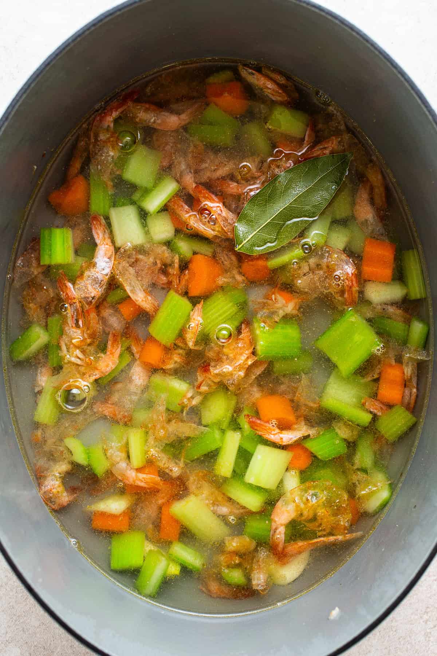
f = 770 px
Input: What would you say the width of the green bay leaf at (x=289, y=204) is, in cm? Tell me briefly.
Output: Around 3cm, I'd say.
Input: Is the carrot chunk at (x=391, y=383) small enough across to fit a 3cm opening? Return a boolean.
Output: True
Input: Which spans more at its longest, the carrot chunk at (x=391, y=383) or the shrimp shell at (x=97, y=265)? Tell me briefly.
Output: I think the shrimp shell.
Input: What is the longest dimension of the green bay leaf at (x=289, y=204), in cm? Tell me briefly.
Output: Roughly 7cm.
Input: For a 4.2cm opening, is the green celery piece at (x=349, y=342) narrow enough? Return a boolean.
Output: True
